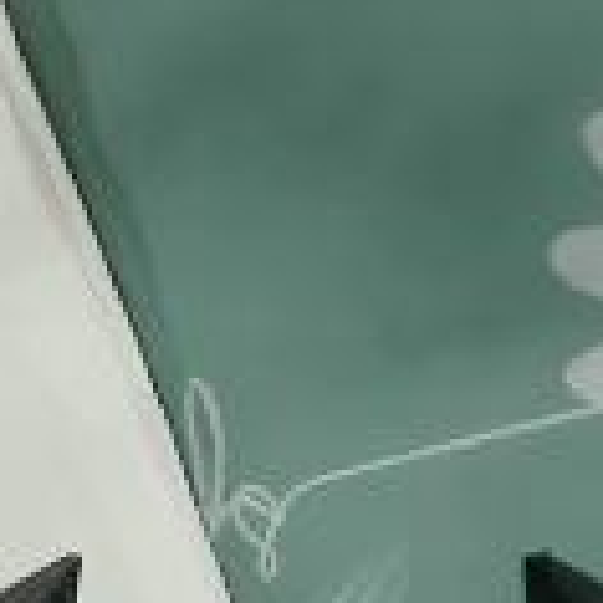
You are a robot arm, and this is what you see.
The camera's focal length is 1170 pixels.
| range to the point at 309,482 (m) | 0.25 |
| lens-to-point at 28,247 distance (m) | 0.26 |
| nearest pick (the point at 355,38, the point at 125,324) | point at 355,38 |
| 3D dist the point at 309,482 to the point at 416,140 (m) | 0.08 |
